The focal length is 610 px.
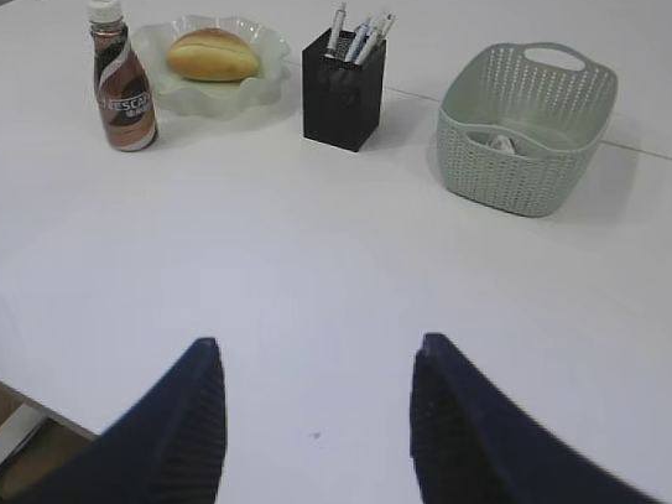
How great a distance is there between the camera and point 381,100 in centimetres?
71.8

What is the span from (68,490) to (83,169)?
644 mm

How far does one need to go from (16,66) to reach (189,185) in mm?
380

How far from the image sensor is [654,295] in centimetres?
54.6

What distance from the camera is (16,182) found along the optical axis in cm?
63.3

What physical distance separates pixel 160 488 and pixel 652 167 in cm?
72.6

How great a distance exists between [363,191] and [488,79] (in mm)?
214

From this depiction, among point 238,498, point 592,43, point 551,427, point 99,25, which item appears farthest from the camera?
point 592,43

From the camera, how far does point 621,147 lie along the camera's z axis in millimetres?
714

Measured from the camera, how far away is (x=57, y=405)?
44.6 centimetres

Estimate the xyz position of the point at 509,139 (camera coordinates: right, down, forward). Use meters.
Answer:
(0.190, -0.124, 0.668)

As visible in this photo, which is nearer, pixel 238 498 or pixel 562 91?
pixel 238 498

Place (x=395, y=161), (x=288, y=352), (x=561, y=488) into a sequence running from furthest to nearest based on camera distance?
1. (x=395, y=161)
2. (x=288, y=352)
3. (x=561, y=488)

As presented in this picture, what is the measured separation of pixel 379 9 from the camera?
3.255ft

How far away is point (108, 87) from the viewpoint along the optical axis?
629mm

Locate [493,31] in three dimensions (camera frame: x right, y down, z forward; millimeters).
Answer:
(244, -342, 939)

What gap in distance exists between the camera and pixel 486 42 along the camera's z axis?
2.983 feet

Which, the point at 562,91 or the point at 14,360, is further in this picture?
the point at 562,91

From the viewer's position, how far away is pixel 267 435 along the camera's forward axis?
1.431ft

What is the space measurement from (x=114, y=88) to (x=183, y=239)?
0.190 m

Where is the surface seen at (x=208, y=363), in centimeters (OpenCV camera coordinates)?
(-2.2, 1.9, 10.3)

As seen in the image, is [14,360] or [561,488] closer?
[561,488]

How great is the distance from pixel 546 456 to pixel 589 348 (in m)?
0.462
